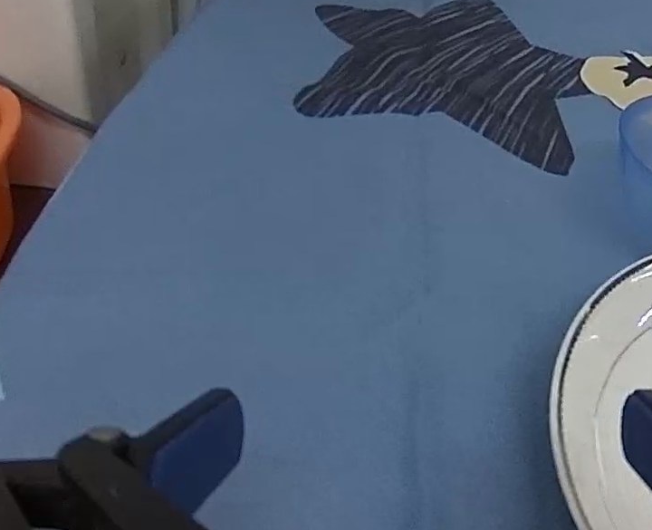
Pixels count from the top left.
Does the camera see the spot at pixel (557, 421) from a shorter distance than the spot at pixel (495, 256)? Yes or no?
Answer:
yes
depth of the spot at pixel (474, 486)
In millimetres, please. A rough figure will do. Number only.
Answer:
197
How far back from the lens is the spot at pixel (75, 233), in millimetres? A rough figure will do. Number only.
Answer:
282
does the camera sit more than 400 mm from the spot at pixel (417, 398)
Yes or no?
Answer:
no
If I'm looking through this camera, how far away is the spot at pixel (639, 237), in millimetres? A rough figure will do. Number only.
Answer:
278
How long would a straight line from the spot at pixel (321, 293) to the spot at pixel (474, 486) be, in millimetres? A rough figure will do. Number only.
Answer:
95
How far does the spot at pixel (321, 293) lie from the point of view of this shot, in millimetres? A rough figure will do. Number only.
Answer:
257
